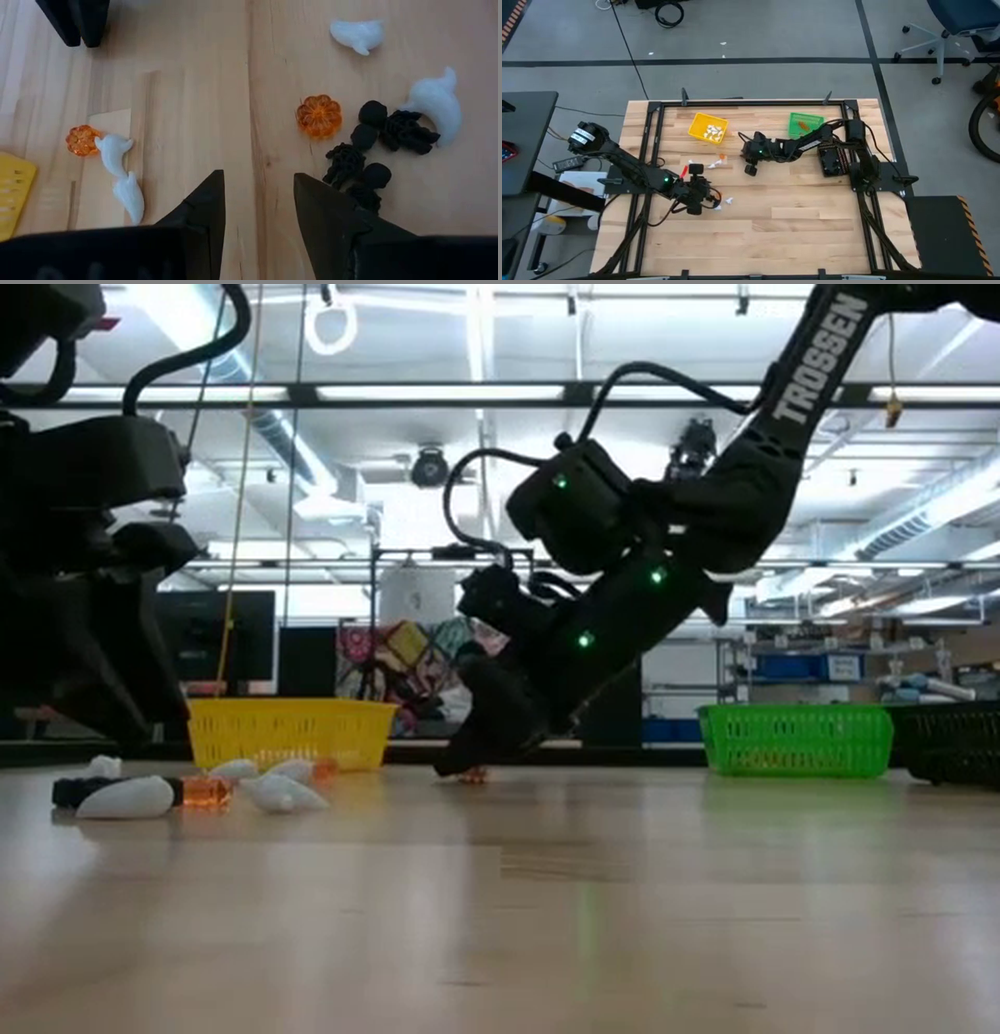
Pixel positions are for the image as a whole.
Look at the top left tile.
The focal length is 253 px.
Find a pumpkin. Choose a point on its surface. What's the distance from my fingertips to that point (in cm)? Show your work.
Where the fingertips would meet: at (274, 186), depth ≈ 11.0 cm
Pumpkin: at (319, 115), depth ≈ 13.0 cm
Forward = object depth − fingertip depth = 13.0 − 11.0 = 2.0 cm
Right of the fingertips ≈ 2.5 cm
Down from the fingertips ≈ -3.3 cm
Total distance = √(forward² + right² + down²) = √(2.0² + 2.5² + (-3.3)²) = 4.6 cm
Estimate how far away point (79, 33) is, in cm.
20.7
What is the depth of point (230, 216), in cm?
14.3
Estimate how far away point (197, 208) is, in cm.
6.9
